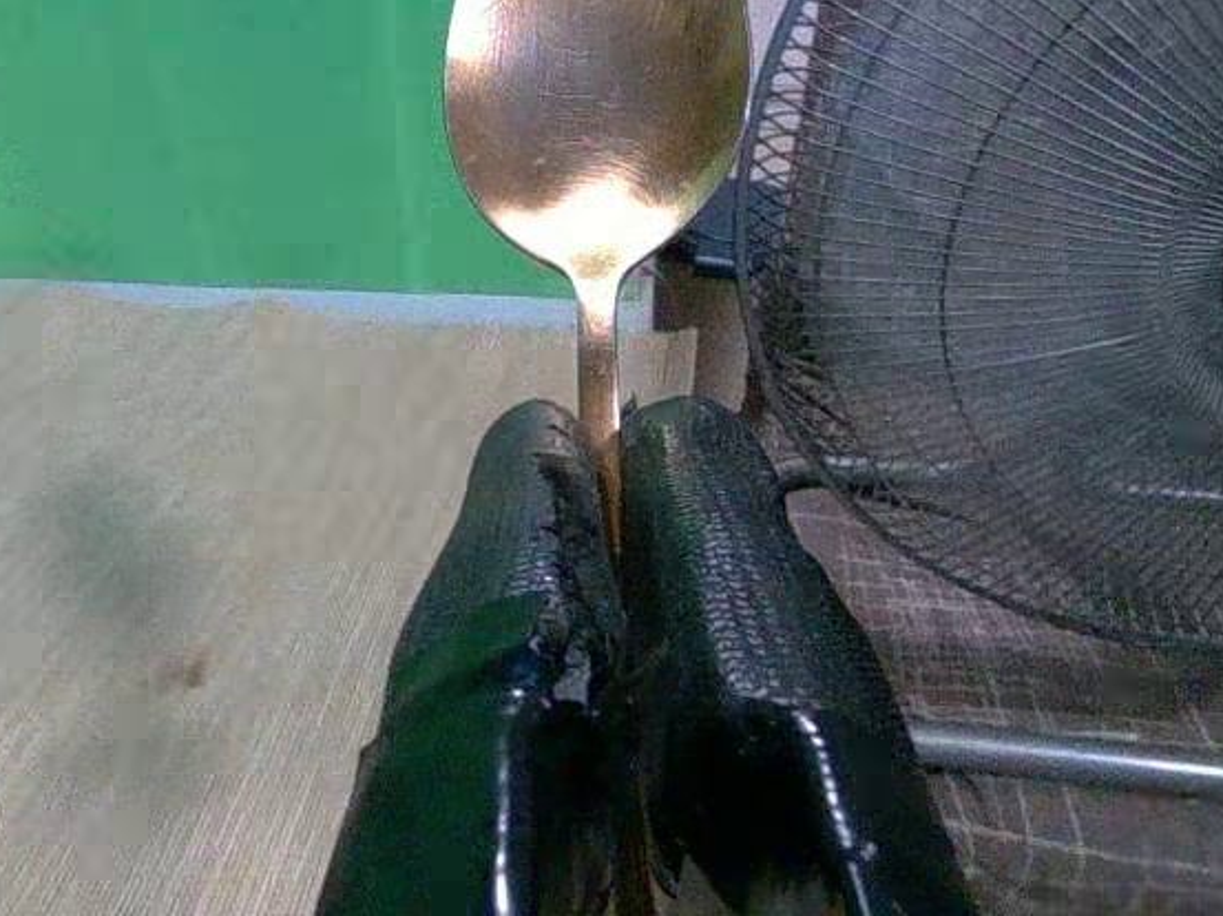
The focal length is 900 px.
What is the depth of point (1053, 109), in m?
0.351
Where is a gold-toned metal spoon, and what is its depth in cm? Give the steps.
Pixel: (598, 32)
Endpoints: (467, 185), (713, 185)
Size in the image = 713 - 467 = 246 px
True size: about 3.2 cm
Distance = focal length * true size / size in the image = 900 * 3.2 / 246 = 11.7 cm
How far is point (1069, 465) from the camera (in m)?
0.416
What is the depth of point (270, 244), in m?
0.314
